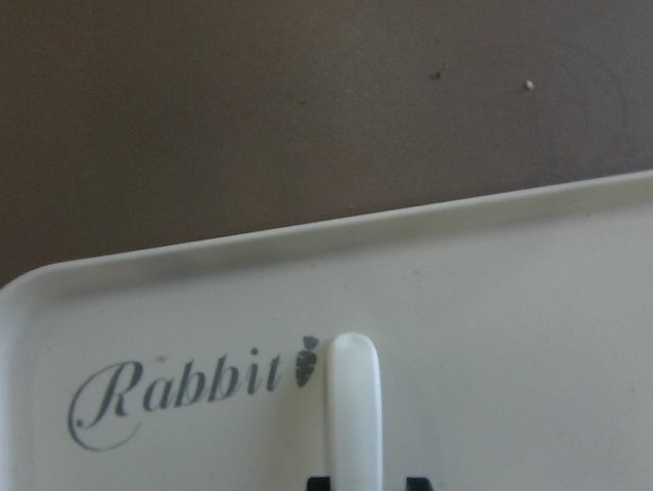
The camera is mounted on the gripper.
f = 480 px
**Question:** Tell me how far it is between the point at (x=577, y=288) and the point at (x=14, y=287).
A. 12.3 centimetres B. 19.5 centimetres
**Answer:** B

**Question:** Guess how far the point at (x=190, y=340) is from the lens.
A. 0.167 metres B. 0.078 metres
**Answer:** A

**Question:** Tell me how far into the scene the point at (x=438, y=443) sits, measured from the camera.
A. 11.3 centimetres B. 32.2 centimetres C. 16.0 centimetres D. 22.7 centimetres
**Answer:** C

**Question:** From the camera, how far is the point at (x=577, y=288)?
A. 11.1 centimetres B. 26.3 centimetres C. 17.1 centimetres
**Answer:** C

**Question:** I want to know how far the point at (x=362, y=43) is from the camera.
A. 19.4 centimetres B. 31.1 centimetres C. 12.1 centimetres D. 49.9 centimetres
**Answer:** A

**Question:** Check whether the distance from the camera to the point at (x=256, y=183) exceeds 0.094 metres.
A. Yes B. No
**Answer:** A

